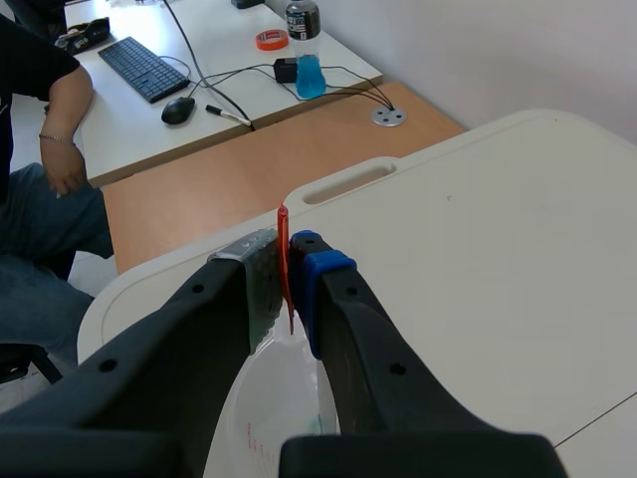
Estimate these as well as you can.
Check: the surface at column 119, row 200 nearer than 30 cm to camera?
no

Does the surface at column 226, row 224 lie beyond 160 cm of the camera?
no

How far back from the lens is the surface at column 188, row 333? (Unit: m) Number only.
0.077

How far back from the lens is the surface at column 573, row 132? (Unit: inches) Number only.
16.5

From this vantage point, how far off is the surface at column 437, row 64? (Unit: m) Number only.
0.796

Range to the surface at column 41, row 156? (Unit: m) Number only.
0.852

